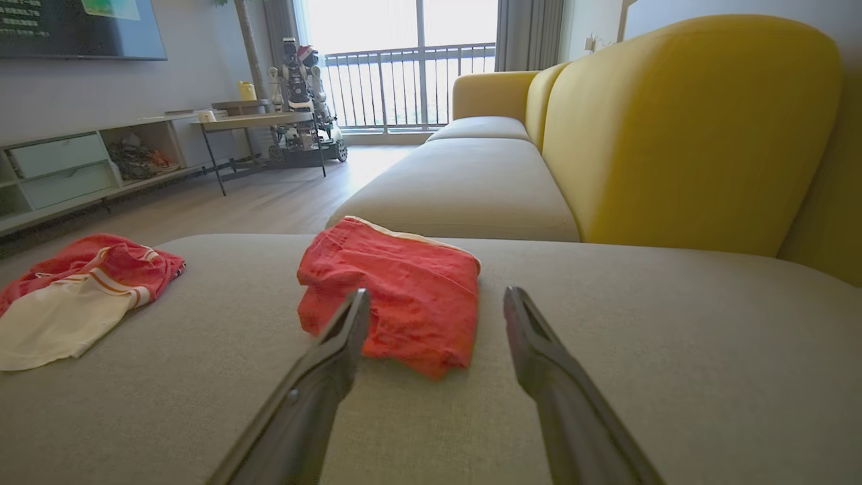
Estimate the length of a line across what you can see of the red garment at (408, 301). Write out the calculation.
Physical span: about 15.6 cm
Opposite edges: (299, 267), (475, 322)
Span in the image = sqrt((475 - 299)^2 + (322 - 267)^2) = 184 px
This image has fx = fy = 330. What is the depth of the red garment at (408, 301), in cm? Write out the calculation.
Distance = focal length * physical span / span in the image = 330 * 15.6 / 184 = 28.0 cm
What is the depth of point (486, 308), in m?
0.331
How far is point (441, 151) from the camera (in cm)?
129.2
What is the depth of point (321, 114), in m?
2.953
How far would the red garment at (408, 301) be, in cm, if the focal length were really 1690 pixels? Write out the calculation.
Distance = focal length * physical span / span in the image = 1690 * 15.6 / 184 = 143.3 cm
